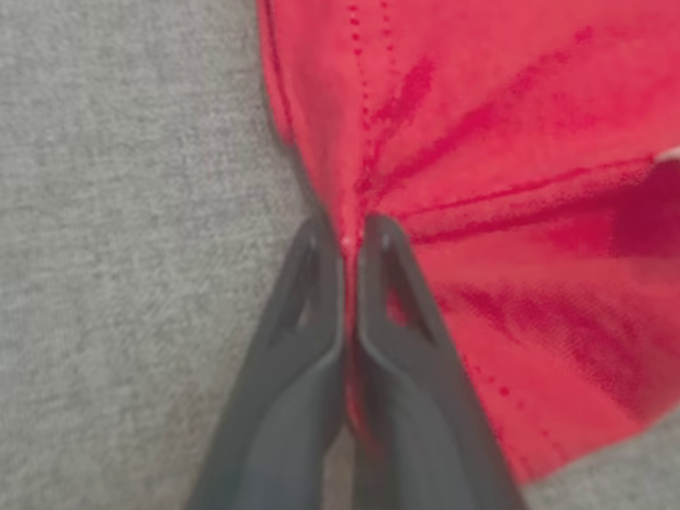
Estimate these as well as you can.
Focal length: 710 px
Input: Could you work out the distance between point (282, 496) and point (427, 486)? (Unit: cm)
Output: 1.3cm
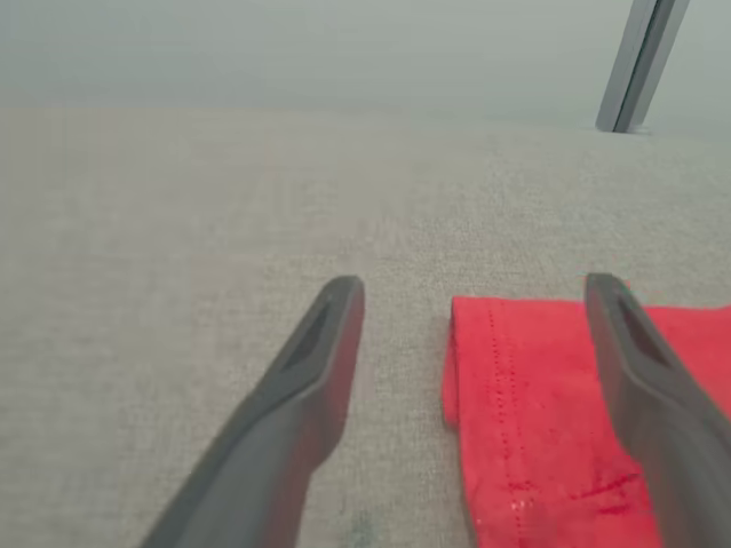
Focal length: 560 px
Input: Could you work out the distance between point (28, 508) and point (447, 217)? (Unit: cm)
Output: 18.8cm
